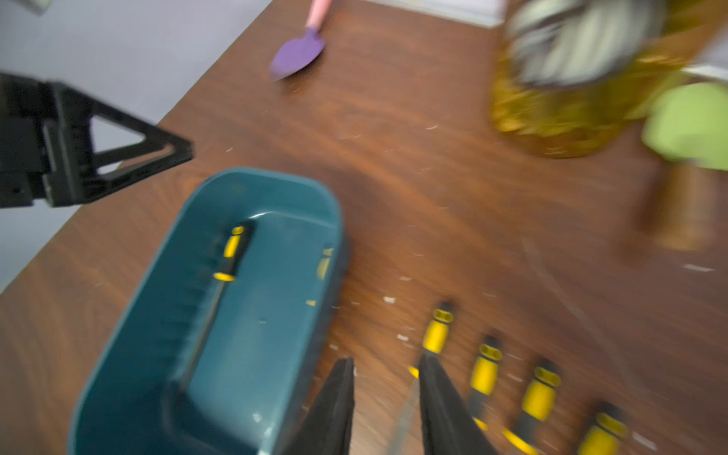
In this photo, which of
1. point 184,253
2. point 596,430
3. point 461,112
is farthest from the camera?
point 461,112

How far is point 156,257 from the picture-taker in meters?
0.235

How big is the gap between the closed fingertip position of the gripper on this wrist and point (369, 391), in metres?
0.151

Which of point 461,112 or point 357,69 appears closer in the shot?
point 461,112

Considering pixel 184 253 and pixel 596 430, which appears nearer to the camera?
pixel 596 430

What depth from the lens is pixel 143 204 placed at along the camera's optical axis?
0.372 meters

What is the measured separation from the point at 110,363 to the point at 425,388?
0.277 metres

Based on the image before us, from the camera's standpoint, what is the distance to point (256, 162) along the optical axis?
35.4 centimetres

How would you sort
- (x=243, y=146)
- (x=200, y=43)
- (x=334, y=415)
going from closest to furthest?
1. (x=334, y=415)
2. (x=243, y=146)
3. (x=200, y=43)

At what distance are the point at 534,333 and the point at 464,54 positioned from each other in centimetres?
33.5

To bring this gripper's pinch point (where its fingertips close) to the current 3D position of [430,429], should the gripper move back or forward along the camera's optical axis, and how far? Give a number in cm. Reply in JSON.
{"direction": "back", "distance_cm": 2.2}

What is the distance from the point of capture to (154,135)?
0.200 metres

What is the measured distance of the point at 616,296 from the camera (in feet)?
0.694

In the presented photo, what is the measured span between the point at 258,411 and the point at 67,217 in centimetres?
43.4

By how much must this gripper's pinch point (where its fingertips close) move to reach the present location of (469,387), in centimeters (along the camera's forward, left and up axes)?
(11.3, -8.0, -7.1)

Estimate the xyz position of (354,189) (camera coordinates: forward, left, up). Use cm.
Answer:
(30.4, 1.9, 4.3)

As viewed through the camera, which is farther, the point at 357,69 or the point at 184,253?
the point at 357,69

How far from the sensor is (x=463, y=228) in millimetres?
260

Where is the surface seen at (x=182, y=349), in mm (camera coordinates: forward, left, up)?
(264, 195, -117)

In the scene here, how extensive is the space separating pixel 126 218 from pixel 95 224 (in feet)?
0.178

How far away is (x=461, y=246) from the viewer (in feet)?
0.830

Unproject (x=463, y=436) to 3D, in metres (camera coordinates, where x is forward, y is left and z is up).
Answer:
(0.058, -0.021, -0.044)

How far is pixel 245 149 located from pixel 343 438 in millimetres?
381

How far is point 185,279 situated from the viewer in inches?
10.11

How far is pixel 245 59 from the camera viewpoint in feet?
1.499

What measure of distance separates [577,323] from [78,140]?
1.241ft

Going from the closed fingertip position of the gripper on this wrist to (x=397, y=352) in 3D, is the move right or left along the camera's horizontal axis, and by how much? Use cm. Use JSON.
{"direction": "right", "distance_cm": 2.4}
